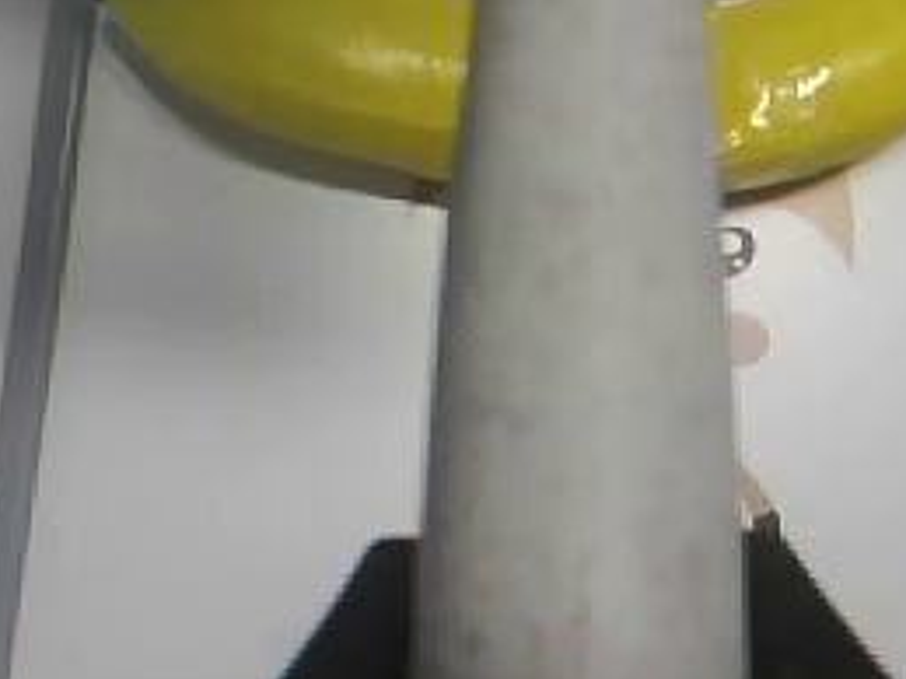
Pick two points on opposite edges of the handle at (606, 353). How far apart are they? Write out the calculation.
Real span ≈ 1.7 cm
Endpoints: (439, 353), (729, 353)
Apparent span = 729 - 439 = 290 px
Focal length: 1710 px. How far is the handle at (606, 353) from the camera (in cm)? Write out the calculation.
Depth = focal length · real span / apparent span = 1710 · 1.7 / 290 = 10.0 cm
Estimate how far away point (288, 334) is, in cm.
32.5
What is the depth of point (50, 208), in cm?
32.3
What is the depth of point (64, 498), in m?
0.316
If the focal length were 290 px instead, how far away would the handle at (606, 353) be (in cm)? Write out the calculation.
Depth = focal length · real span / apparent span = 290 · 1.7 / 290 = 1.7 cm
